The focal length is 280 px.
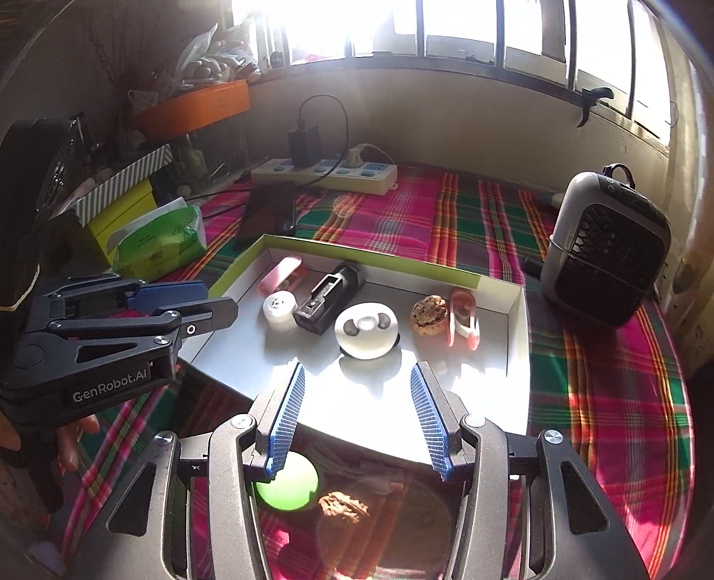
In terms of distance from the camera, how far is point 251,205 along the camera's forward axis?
36.2 cm

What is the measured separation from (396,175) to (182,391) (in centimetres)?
40.7

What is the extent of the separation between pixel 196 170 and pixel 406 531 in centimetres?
61.5

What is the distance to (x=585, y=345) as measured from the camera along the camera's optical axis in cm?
18.2

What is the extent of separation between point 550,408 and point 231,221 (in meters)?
0.42

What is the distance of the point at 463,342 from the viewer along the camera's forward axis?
0.20m

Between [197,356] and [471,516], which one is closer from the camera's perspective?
[471,516]

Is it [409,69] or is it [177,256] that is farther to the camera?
[409,69]

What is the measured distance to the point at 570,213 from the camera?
0.16 meters

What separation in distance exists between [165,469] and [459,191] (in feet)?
1.50

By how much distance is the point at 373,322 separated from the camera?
19.3 cm

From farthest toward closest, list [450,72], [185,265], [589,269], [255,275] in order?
[450,72], [185,265], [255,275], [589,269]

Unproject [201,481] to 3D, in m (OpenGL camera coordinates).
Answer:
(-0.102, -0.122, -0.132)

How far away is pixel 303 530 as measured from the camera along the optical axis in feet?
0.38

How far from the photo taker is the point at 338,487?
12.5 centimetres

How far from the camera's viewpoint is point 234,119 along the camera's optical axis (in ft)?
1.50

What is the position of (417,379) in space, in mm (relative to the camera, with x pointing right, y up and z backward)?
(26, -32, -107)

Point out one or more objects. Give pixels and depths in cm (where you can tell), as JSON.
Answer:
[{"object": "white round cap", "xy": [280, 308], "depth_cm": 20.8}, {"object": "pink case", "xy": [281, 275], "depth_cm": 22.9}, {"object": "orange bin", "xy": [192, 109], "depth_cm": 33.8}, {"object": "small grey heater", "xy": [609, 246]}, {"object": "green ball", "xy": [288, 484], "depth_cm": 11.2}, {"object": "white earbud case", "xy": [367, 330], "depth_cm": 19.0}]
